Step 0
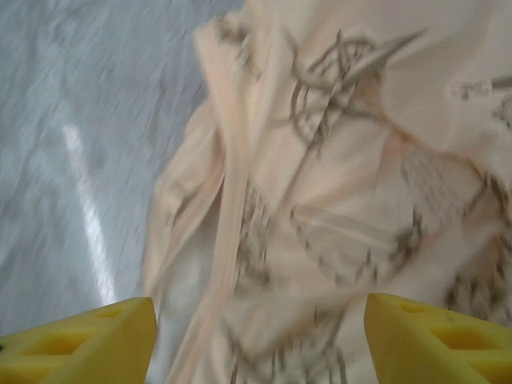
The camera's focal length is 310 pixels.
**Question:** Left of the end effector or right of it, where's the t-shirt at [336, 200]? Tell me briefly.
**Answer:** It's right for the t-shirt at [336, 200].

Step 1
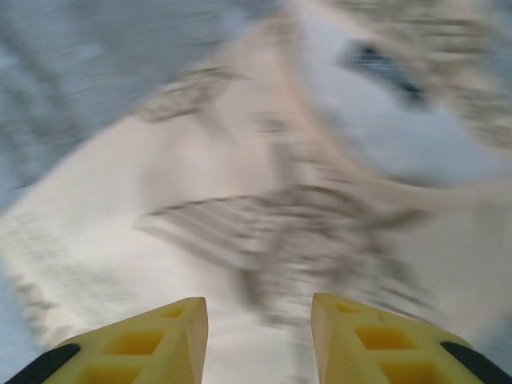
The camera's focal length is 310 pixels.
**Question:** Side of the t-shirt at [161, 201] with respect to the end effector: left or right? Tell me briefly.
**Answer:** The t-shirt at [161, 201]? left.

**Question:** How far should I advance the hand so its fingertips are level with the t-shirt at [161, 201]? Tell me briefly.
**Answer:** That'd be 10.6 cm.

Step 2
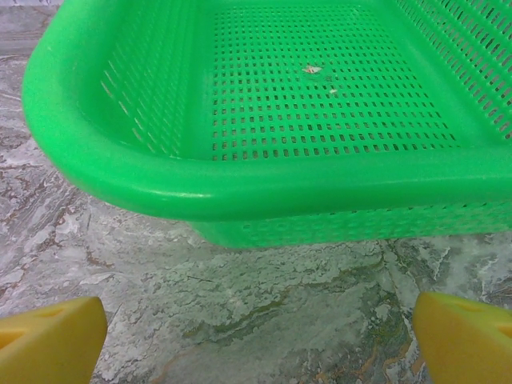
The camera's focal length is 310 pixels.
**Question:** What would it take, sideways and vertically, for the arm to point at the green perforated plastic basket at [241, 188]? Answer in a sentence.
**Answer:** Move 0.5 cm to the left and 4.1 cm up to align with the green perforated plastic basket at [241, 188].

